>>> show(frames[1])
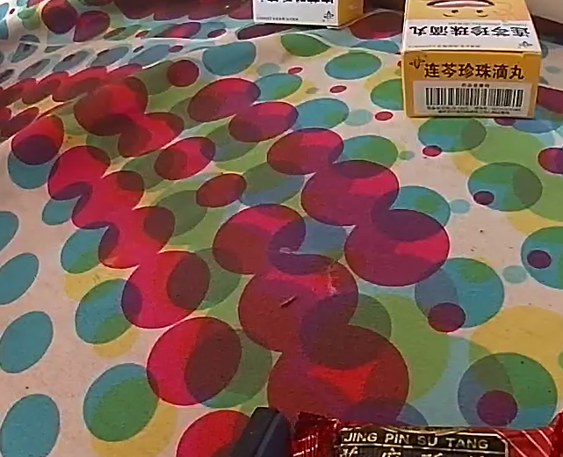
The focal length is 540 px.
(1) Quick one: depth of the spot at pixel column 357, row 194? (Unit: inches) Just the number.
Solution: 6.9
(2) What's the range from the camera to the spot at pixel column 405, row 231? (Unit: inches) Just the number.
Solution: 6.3
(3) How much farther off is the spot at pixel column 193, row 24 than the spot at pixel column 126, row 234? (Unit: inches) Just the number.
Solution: 4.6
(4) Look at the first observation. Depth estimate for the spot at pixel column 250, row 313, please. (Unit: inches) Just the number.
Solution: 6.0
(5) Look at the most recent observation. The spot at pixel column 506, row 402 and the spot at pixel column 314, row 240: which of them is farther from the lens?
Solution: spot at pixel column 314, row 240
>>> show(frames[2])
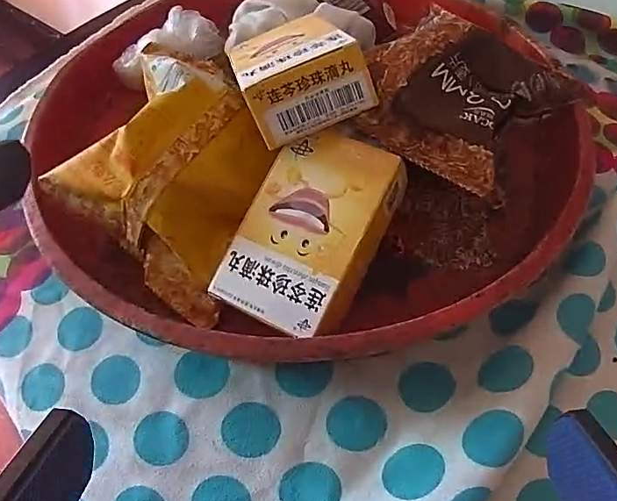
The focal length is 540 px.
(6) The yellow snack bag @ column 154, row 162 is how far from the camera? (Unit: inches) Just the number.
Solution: 8.7
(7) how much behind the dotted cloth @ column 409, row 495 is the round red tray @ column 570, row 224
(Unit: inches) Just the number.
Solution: 1.4
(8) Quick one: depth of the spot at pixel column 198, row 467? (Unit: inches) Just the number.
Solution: 8.0
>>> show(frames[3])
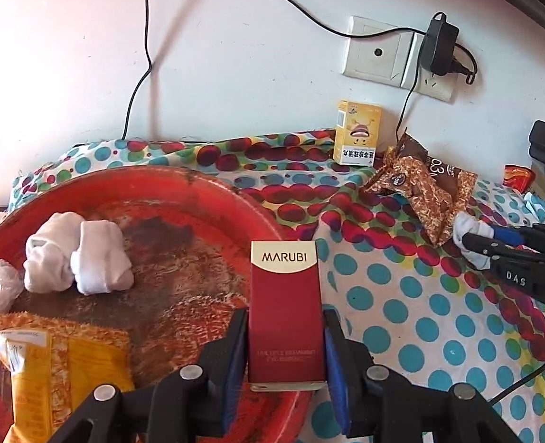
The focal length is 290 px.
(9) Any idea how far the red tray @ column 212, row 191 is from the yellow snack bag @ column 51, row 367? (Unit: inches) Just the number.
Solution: 7.9
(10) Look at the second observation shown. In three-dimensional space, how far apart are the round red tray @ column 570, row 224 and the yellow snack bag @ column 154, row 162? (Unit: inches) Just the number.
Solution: 7.2
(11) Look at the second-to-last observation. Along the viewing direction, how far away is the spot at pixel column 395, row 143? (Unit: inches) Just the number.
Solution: 9.9
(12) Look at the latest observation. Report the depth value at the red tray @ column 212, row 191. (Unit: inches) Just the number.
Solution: 10.5
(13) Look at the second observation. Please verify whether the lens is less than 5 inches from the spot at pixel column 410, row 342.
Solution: No
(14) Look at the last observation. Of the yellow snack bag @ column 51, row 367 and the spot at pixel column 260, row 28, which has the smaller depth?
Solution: yellow snack bag @ column 51, row 367
